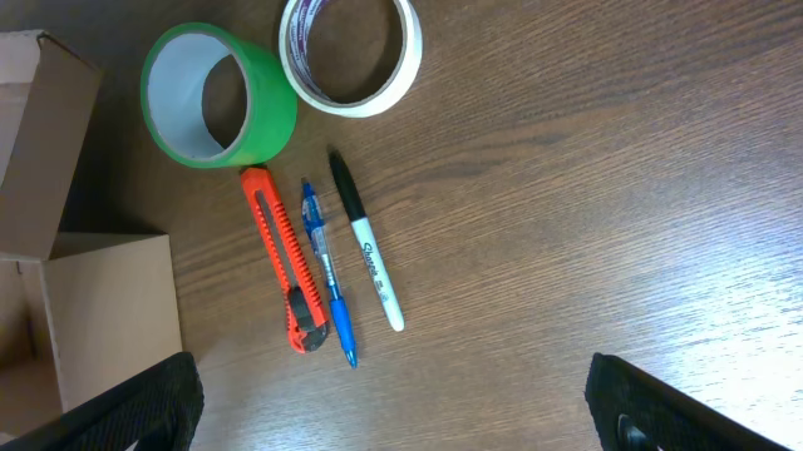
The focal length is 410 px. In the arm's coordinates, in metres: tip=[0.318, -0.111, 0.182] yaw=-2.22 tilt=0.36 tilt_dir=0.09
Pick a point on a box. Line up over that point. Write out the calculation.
Box: pixel (48, 79)
Going straight down, the gripper lands at: (469, 230)
Offset right in the image ≈ -0.254 m
Offset up in the image ≈ 0.097 m
Image right, in the arm's axes = (cos(yaw), sin(yaw)) = (cos(-2.22), sin(-2.22)) = (-0.605, -0.797)
Image up, in the arm's axes = (-sin(yaw), cos(yaw)) = (0.797, -0.605)
Move = offset right * image right + offset up * image up = -0.254 * (-0.605, -0.797) + 0.097 * (0.797, -0.605) = (0.231, 0.144) m
New position = tip + move = (0.318, -0.111) + (0.231, 0.144) = (0.549, 0.033) m
Distance to move = sqrt(0.231^2 + 0.144^2) = 0.272 m
Lined up already (within 0.02 m)? 0.272 >= 0.02, so no
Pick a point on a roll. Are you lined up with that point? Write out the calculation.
Roll: pixel (196, 44)
Going straight down, the gripper lands at: (469, 230)
Offset right in the image ≈ -0.181 m
Offset up in the image ≈ 0.124 m
Image right, in the arm's axes = (cos(yaw), sin(yaw)) = (cos(-2.22), sin(-2.22)) = (-0.605, -0.797)
Image up, in the arm's axes = (-sin(yaw), cos(yaw)) = (0.797, -0.605)
Move = offset right * image right + offset up * image up = -0.181 * (-0.605, -0.797) + 0.124 * (0.797, -0.605) = (0.208, 0.069) m
New position = tip + move = (0.318, -0.111) + (0.208, 0.069) = (0.526, -0.042) m
Distance to move = sqrt(0.208^2 + 0.069^2) = 0.219 m
Lined up (within 0.02 m)? 0.219 >= 0.02, so no
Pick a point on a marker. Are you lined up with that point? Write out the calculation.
Marker: pixel (349, 196)
Going straight down, the gripper lands at: (469, 230)
Offset right in the image ≈ -0.085 m
Offset up in the image ≈ 0.022 m
Image right, in the arm's axes = (cos(yaw), sin(yaw)) = (cos(-2.22), sin(-2.22)) = (-0.605, -0.797)
Image up, in the arm's axes = (-sin(yaw), cos(yaw)) = (0.797, -0.605)
Move = offset right * image right + offset up * image up = -0.085 * (-0.605, -0.797) + 0.022 * (0.797, -0.605) = (0.069, 0.054) m
New position = tip + move = (0.318, -0.111) + (0.069, 0.054) = (0.387, -0.057) m
Distance to move = sqrt(0.069^2 + 0.054^2) = 0.088 m
Lined up (within 0.02 m)? 0.088 >= 0.02, so no
